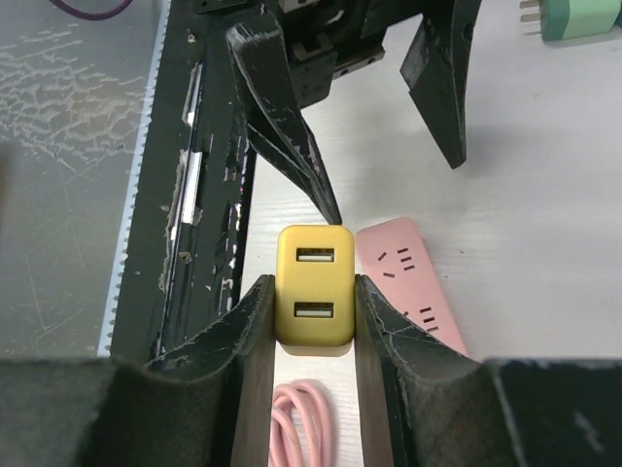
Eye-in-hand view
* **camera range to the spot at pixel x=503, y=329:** 273 millimetres
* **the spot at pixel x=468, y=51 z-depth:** 227 millimetres
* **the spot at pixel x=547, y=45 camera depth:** 314 millimetres
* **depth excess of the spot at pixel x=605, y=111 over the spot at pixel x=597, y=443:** 258 millimetres
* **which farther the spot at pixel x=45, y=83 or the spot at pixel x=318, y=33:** the spot at pixel x=45, y=83
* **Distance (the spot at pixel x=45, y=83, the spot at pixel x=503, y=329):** 548 millimetres
